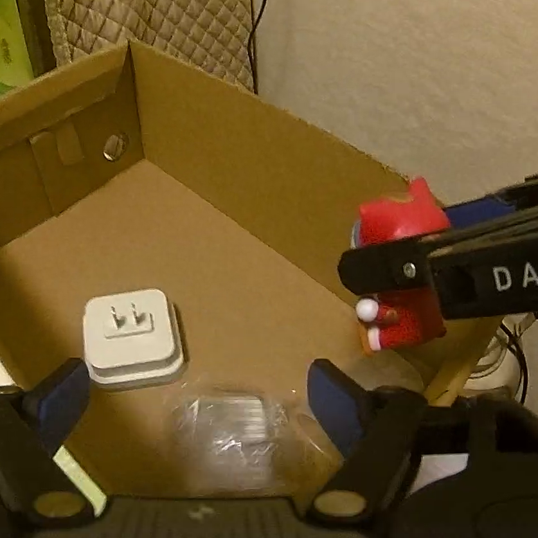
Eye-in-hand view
Q: Suppose the image is mirrored across its horizontal midline. Is the cardboard box located at (125,170) then left or right of centre?
A: left
Q: In a left-to-right scan of the image, is the cardboard box located at (125,170) met after or before the midpoint?
A: before
